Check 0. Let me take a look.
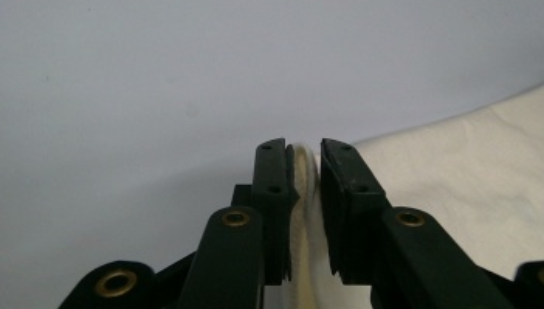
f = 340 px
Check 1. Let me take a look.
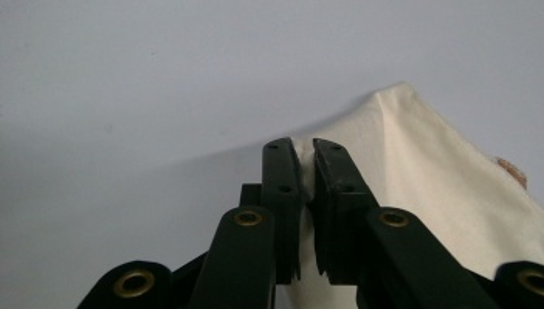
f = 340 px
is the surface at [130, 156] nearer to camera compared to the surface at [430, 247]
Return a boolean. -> false
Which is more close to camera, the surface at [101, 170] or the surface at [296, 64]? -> the surface at [101, 170]
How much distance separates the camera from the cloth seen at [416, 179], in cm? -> 16.4 cm
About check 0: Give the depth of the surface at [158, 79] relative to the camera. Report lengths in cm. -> 16.5 cm
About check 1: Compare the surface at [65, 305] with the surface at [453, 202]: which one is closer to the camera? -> the surface at [65, 305]
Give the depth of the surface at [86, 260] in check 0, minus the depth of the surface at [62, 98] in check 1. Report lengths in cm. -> -4.3 cm
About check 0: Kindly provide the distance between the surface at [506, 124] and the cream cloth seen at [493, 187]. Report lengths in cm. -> 5.6 cm
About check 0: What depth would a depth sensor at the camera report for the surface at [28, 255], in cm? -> 11.6 cm
